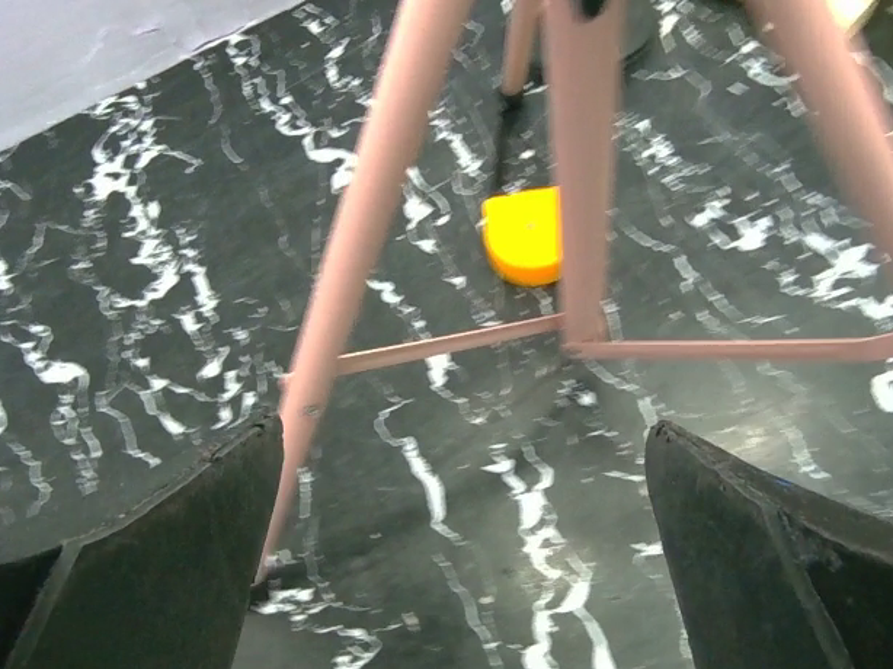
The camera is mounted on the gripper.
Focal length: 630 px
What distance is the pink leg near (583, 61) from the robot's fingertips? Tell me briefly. The gap is 10.4 cm.
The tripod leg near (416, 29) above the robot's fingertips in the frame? Yes.
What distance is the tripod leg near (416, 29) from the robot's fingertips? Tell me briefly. 8.9 cm from the fingertips.
